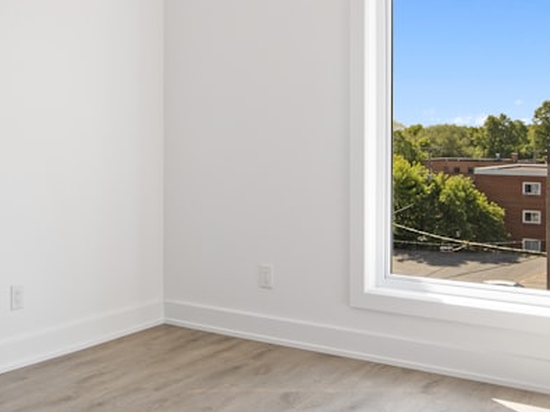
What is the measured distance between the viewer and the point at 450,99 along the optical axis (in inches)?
164

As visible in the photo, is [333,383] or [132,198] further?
[132,198]

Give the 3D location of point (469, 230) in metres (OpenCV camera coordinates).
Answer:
(0.94, 0.11, 4.15)

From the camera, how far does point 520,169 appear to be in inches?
158

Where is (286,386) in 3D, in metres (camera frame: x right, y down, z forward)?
(0.04, 0.81, 3.77)

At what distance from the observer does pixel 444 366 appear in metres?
4.02

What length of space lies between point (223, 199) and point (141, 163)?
54 cm

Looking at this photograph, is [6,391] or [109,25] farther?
[109,25]

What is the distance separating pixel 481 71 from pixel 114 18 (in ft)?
6.50

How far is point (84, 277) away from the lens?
171 inches

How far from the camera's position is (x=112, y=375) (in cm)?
385

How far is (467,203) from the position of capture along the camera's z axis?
415 cm

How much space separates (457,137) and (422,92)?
0.94 ft

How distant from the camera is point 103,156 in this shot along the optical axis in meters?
4.45

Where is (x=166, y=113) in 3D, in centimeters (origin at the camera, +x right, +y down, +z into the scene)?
(-66, -56, 485)

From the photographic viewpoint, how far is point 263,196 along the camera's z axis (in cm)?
452

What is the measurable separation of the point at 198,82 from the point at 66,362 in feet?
5.73

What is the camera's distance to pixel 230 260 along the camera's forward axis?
15.3 ft

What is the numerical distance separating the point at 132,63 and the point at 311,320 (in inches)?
69.3

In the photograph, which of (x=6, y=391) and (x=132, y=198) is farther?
(x=132, y=198)

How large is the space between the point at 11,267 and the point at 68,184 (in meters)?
0.56
